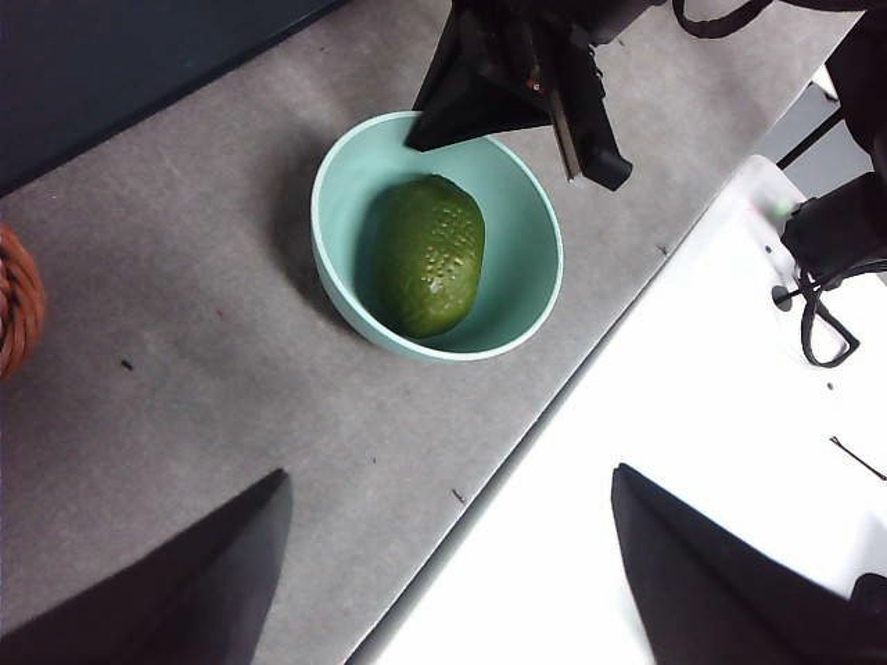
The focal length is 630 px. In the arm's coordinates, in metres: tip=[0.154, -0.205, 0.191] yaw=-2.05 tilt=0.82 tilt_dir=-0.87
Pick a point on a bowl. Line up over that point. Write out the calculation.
Bowl: pixel (367, 160)
Spot straight below the gripper: (307, 542)
Gap right in the image ~ 0.007 m
Gap up in the image ~ 0.167 m
Image right, in the arm's axes = (cos(yaw), sin(yaw)) = (cos(-2.05), sin(-2.05)) = (-0.461, -0.887)
Image up, in the arm's axes = (-sin(yaw), cos(yaw)) = (0.887, -0.461)
Move = gap right * image right + gap up * image up = 0.007 * (-0.461, -0.887) + 0.167 * (0.887, -0.461) = (0.145, -0.083) m
Goal = tip + move = (0.154, -0.205) + (0.145, -0.083) = (0.299, -0.288) m
Length of the move = sqrt(0.145**2 + (-0.083)**2) = 0.167 m
Lined up before moving (within 0.02 m)? 0.167 >= 0.02, so no
